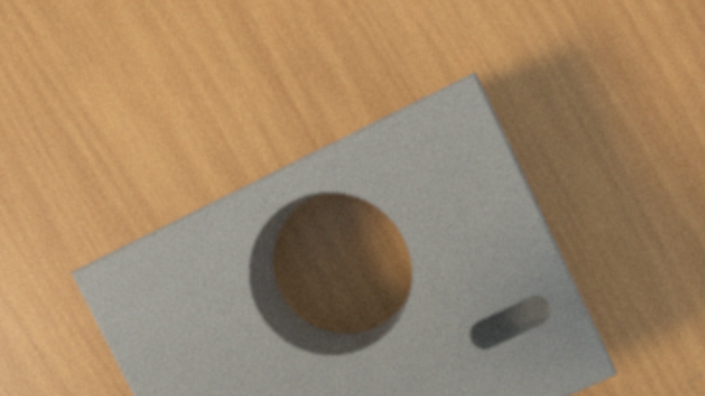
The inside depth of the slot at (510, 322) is 0.7 cm.
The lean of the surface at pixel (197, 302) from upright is 90°.
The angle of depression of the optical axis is 84°.
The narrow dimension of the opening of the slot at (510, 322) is 0.5 cm.
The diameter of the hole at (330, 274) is 2.7 cm.
